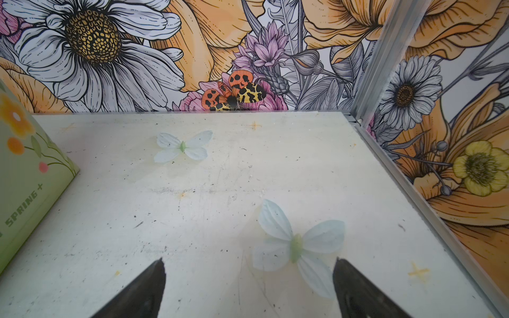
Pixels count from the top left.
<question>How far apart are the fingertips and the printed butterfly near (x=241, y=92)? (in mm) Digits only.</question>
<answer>389</answer>
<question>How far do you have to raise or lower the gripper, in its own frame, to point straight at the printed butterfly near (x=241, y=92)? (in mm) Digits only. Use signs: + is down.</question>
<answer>-50</answer>
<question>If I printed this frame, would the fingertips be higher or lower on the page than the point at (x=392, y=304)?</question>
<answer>higher</answer>
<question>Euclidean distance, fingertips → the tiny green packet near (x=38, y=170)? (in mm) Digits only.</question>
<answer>272</answer>
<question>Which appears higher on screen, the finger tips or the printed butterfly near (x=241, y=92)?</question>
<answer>the printed butterfly near (x=241, y=92)</answer>
